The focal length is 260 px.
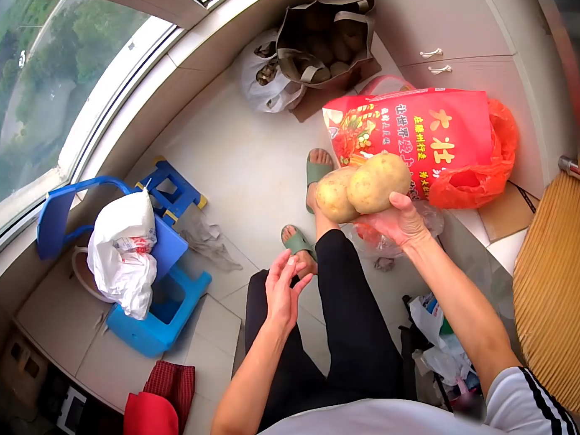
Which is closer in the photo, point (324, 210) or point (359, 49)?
point (324, 210)

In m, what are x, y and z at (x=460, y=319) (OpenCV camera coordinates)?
(0.248, 0.160, 0.302)

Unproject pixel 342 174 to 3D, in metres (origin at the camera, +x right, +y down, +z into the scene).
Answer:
(0.084, -0.069, 0.404)

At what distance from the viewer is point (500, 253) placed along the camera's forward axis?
0.424 metres

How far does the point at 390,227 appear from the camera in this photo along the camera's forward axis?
40.0 cm

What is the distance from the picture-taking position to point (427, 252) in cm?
36.2

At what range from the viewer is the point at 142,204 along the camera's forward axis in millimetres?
689

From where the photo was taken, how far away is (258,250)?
3.832 ft

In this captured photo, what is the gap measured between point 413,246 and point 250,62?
68.5cm

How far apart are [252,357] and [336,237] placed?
1.431 feet

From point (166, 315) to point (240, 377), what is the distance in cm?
129.5

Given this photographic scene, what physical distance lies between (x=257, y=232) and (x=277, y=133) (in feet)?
1.434

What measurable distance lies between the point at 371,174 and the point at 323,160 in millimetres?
609

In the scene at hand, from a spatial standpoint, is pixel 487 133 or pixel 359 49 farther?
pixel 359 49

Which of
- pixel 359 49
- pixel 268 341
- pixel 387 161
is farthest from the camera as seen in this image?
pixel 359 49

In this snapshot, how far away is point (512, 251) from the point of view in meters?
0.409

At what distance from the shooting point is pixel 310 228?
1.060 metres

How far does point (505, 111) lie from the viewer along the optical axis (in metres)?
0.346

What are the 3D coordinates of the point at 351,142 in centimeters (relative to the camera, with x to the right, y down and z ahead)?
(13.7, -17.2, 55.5)

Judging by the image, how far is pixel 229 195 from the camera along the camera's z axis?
3.478 feet

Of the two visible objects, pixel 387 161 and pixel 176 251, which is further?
pixel 176 251

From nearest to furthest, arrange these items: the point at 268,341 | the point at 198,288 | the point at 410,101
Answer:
the point at 268,341 < the point at 410,101 < the point at 198,288

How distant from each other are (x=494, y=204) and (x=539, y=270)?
0.252m
